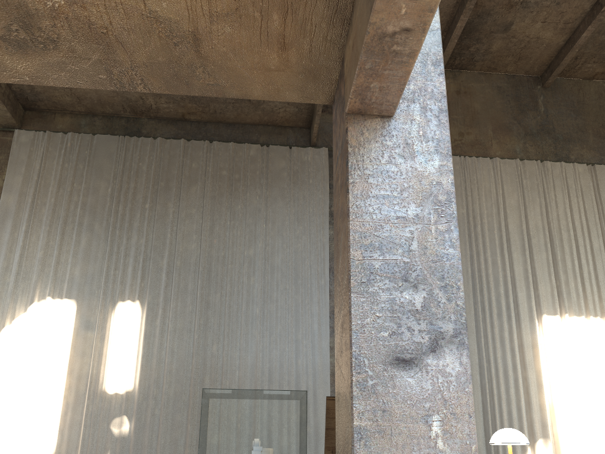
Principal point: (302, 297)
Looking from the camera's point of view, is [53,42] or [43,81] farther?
[43,81]

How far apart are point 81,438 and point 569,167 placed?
13524 millimetres

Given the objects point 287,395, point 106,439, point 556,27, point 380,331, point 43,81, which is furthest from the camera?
point 287,395

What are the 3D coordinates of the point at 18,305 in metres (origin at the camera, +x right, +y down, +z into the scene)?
(-6.20, 0.19, 11.34)

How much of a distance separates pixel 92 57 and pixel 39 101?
1056 centimetres

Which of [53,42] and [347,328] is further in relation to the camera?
[53,42]

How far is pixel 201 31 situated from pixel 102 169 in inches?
392

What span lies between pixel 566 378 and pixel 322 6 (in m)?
11.1

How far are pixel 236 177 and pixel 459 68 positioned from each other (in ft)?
23.5

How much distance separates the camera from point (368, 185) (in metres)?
3.38

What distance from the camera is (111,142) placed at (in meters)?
12.7

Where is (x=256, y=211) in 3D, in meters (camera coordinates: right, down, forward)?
(-1.12, -2.06, 12.53)

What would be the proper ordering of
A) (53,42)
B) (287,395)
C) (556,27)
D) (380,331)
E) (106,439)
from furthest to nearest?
(287,395)
(556,27)
(106,439)
(53,42)
(380,331)

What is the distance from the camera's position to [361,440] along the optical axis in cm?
289

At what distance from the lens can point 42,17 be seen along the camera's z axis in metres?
3.44

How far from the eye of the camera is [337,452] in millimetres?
3374

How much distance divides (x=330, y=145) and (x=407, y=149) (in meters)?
10.4

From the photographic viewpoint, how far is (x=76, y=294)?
11518mm

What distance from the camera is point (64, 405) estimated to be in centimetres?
1082

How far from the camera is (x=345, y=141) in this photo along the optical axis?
349 cm

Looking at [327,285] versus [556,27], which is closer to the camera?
[327,285]

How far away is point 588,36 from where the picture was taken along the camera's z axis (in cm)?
1290

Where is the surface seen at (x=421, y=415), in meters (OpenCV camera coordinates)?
(0.68, 0.68, 2.97)
